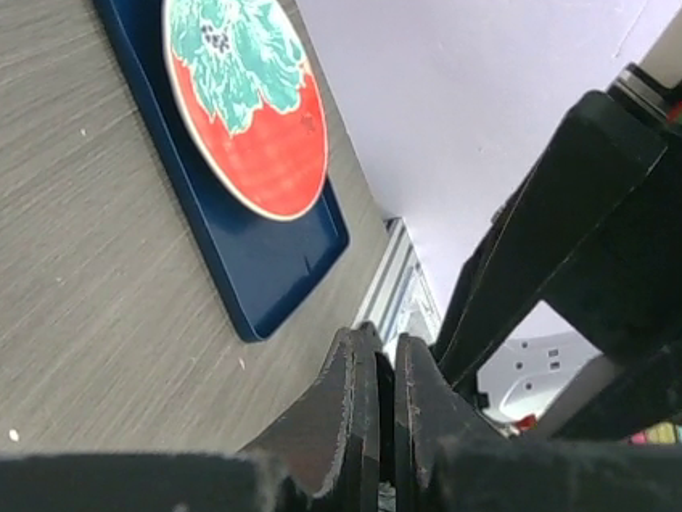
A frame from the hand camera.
Question: Distance of the surface at (353, 274) from the lens?
Answer: approx. 68.3 centimeters

Question: Verify: the surface at (190, 145) has smaller depth from the camera than the surface at (549, 47).
Answer: yep

Question: For this image, determine the depth of the surface at (227, 102).
Answer: approx. 50.5 centimeters

Question: which is nearer, the surface at (669, 53) or the surface at (657, 31)
Answer: the surface at (669, 53)

